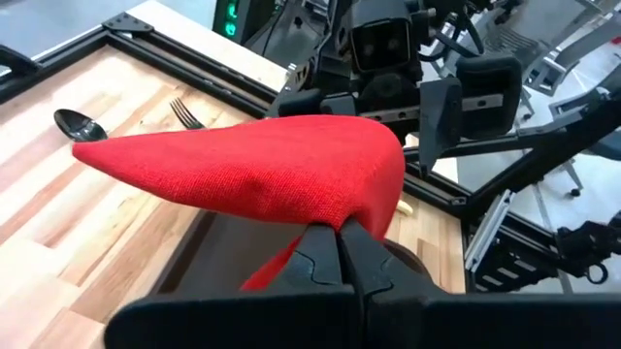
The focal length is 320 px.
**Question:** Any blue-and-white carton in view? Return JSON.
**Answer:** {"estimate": false}

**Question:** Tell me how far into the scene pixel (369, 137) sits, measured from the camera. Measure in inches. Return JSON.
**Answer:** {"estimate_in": 5.9}

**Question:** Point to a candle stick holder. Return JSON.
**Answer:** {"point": null}

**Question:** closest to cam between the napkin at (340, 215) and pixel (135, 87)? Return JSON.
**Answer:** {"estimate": "napkin at (340, 215)"}

